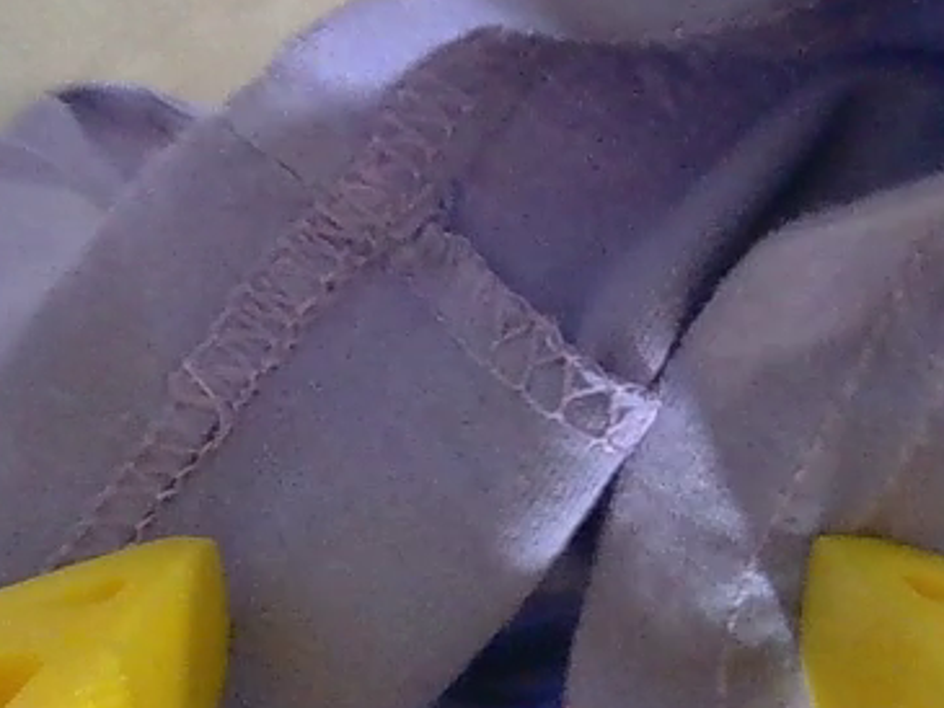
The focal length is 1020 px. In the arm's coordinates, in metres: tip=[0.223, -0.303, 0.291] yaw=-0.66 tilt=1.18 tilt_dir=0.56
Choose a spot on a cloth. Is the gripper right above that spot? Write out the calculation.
Cloth: at (929, 308)
Going straight down, the gripper lands at: (513, 591)
Error right in the image ≈ 0.005 m
Error up in the image ≈ 0.014 m
Image right, in the arm's axes = (cos(yaw), sin(yaw)) = (cos(-0.66), sin(-0.66)) = (0.790, -0.613)
Image up, in the arm's axes = (-sin(yaw), cos(yaw)) = (0.613, 0.790)
Move = error right × image right + error up × image up = 0.005 × (0.790, -0.613) + 0.014 × (0.613, 0.790) = (0.013, 0.008) m
Target = tip + move = (0.223, -0.303) + (0.013, 0.008) = (0.236, -0.295) m
Distance to move = √(0.013² + 0.008²) = 0.015 m
Lined up (within 0.02 m)? 0.015 < 0.02, so yes
